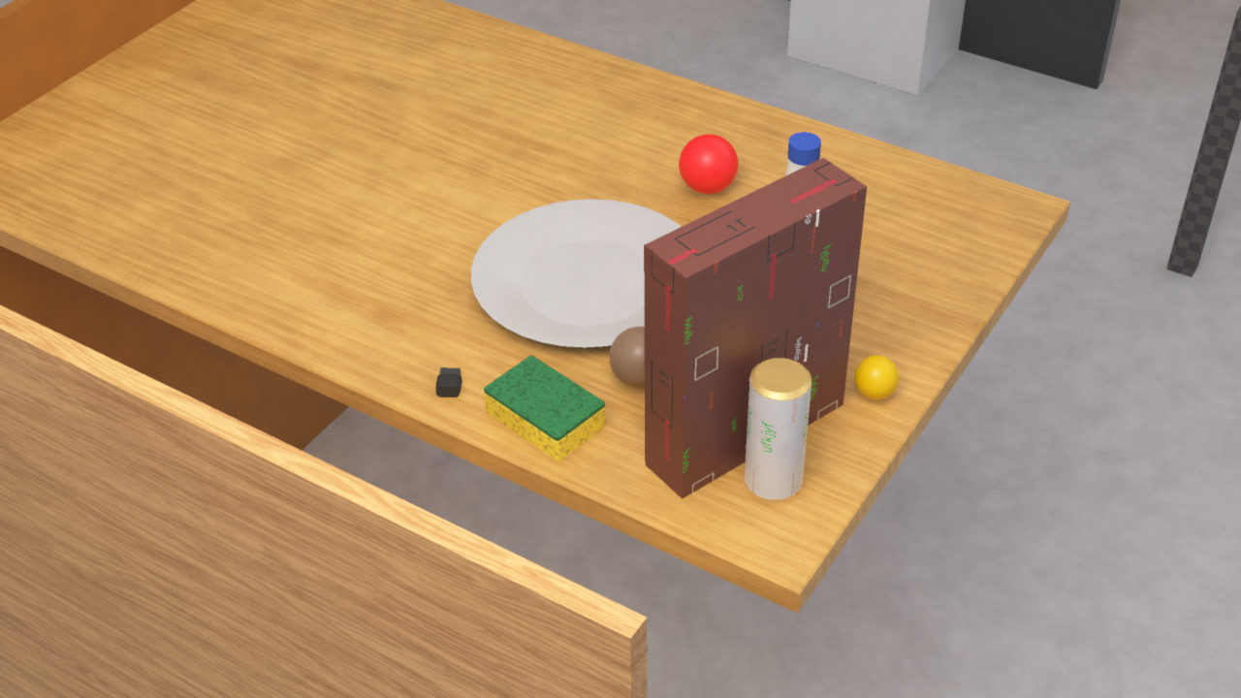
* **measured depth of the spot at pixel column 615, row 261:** 6ft
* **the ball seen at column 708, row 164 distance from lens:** 6ft
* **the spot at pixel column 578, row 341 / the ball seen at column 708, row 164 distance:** 1ft
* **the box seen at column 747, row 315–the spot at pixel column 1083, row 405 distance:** 5ft
